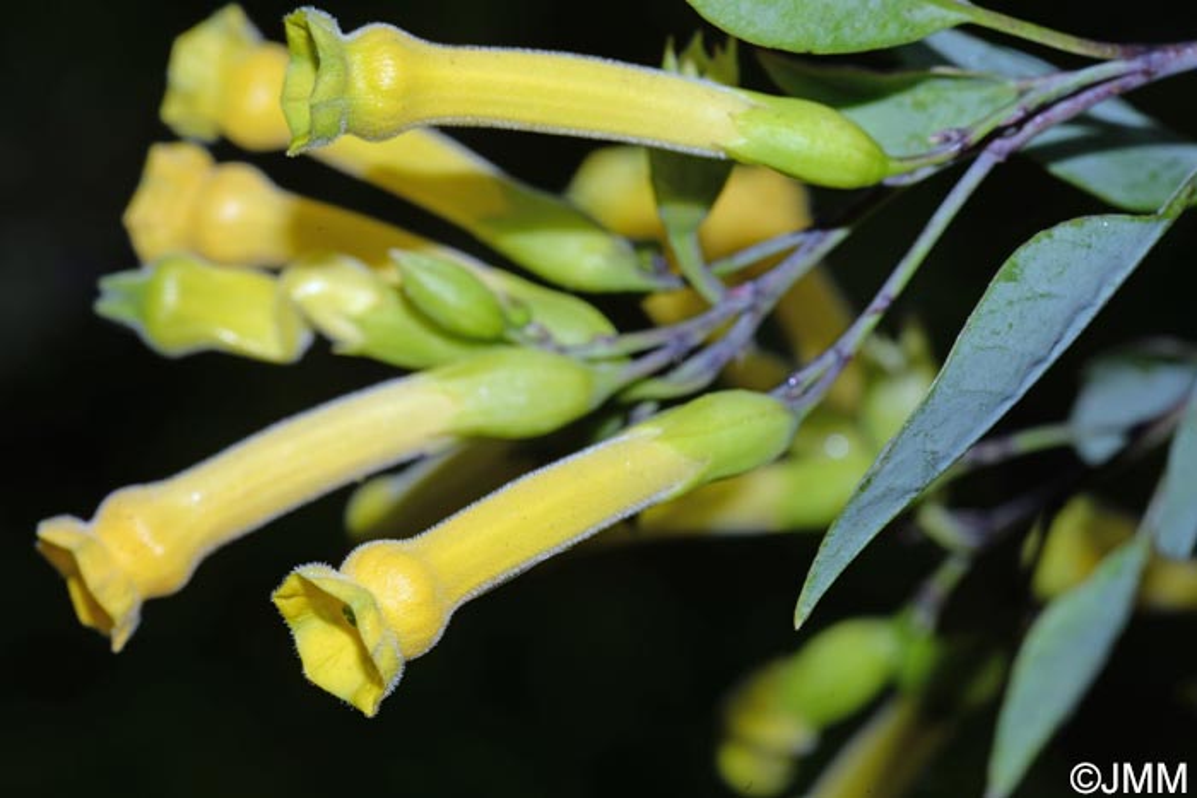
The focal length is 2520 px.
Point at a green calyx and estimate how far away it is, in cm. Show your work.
Position in the image: (807, 142)
Edge pixels: (736, 120), (898, 170)
Apparent size = √((898 − 736)² + (170 − 120)²) = 170 px
True size ≈ 1.0 cm
Distance = focal length × true size / apparent size = 2520 × 1.0 / 170 = 14.8 cm
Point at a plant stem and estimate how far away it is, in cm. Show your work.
Position in the image: (890, 291)
Edge pixels: (794, 407), (992, 154)
Apparent size = √((992 − 794)² + (407 − 154)²) = 321 px
True size ≈ 2.0 cm
Distance = focal length × true size / apparent size = 2520 × 2.0 / 321 = 15.7 cm
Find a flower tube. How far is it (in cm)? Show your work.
Position in the image: (554, 101)
Edge pixels: (288, 70), (898, 168)
Apparent size = √((898 − 288)² + (168 − 70)²) = 618 px
True size ≈ 3.7 cm
Distance = focal length × true size / apparent size = 2520 × 3.7 / 618 = 15.1 cm
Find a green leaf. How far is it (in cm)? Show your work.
Position in the image: (895, 98)
Edge pixels: (772, 77), (1008, 105)
Apparent size = √((1008 − 772)² + (105 − 77)²) = 238 px
True size ≈ 1.5 cm
Distance = focal length × true size / apparent size = 2520 × 1.5 / 238 = 15.9 cm
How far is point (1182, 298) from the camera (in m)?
0.242
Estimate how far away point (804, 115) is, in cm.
15.3
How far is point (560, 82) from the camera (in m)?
0.150
